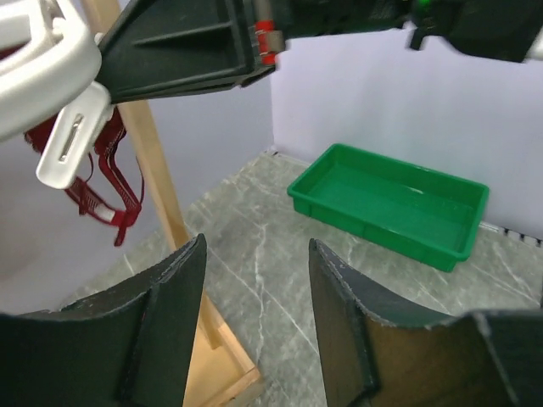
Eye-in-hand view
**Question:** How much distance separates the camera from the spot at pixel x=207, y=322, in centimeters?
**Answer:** 47.3 centimeters

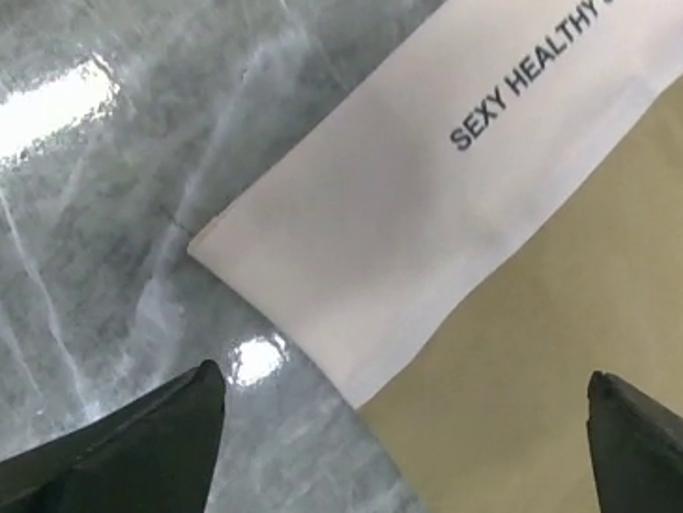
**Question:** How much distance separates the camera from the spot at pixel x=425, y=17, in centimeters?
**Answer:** 22.4 centimeters

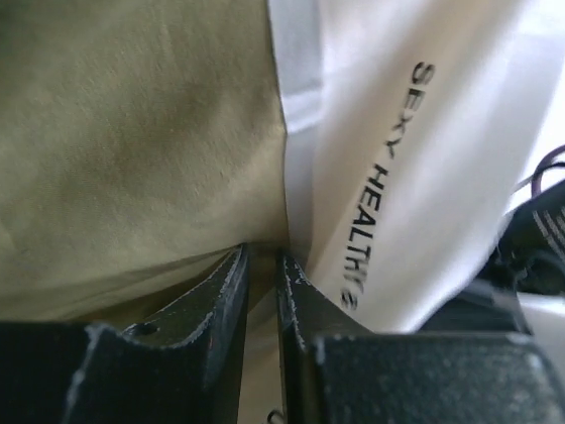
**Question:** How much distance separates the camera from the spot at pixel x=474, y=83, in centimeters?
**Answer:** 13.1 centimeters

